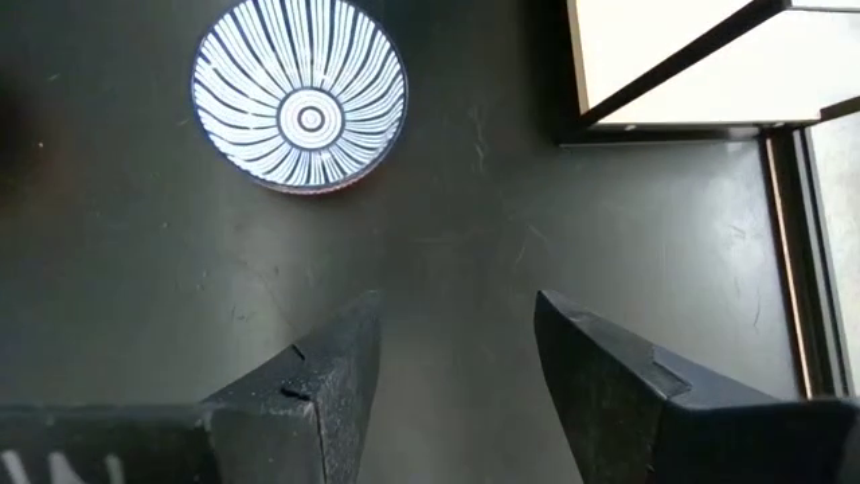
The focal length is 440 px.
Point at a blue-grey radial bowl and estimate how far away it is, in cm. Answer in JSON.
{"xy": [298, 93], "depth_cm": 29.1}
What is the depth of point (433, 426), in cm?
29.7
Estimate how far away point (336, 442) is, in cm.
6.9
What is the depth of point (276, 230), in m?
0.29
